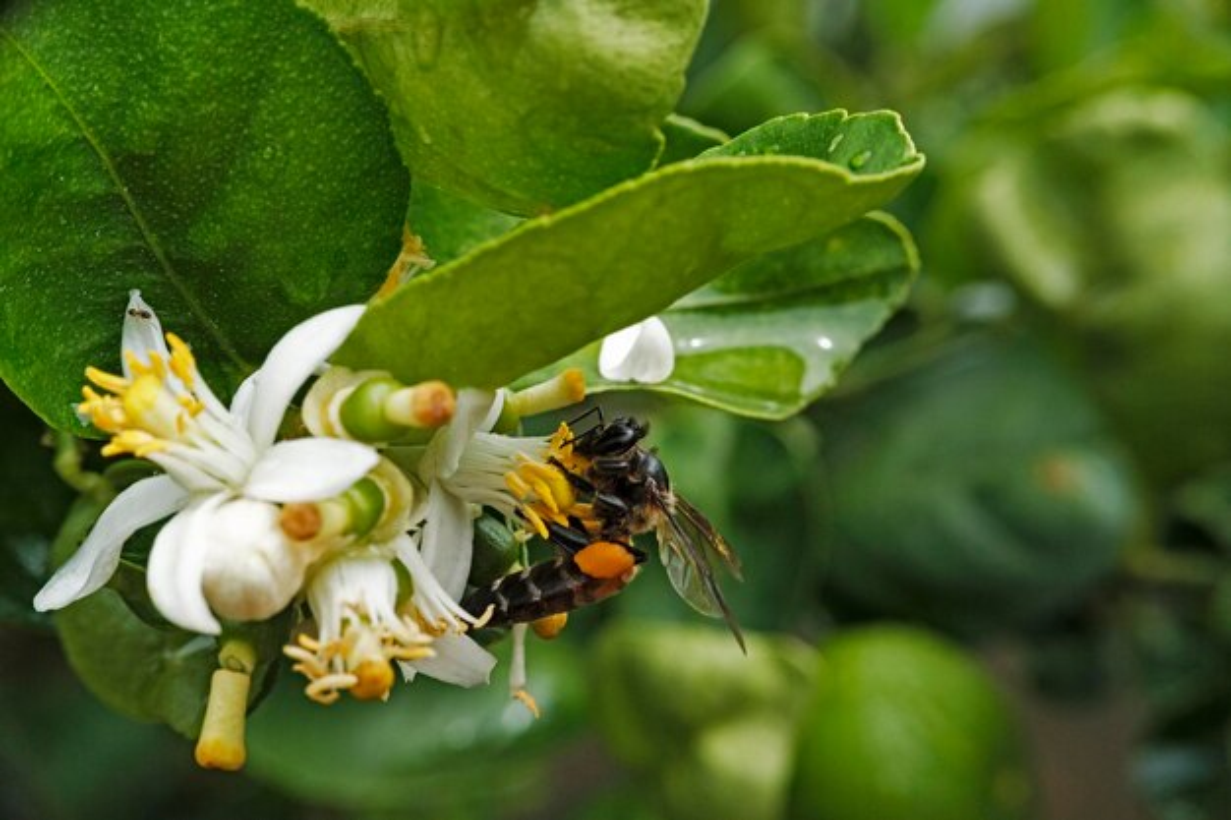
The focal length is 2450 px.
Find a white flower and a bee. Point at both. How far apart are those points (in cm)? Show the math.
White flower: pixel (203, 465), depth ≈ 13.6 cm
Bee: pixel (612, 533), depth ≈ 15.0 cm
Gap across the image ≈ 2.3 cm
Depth gap = 15.0 - 13.6 = 1.4 cm
Total distance = √(gap across the image² + depth gap²) = √(2.3² + 1.4²) = 2.7 cm
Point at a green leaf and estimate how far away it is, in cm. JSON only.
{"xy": [630, 250], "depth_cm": 13.0}
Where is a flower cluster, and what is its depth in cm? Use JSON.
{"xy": [319, 504], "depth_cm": 13.4}
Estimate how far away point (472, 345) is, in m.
0.134
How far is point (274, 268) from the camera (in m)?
0.147
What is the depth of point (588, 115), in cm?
14.3
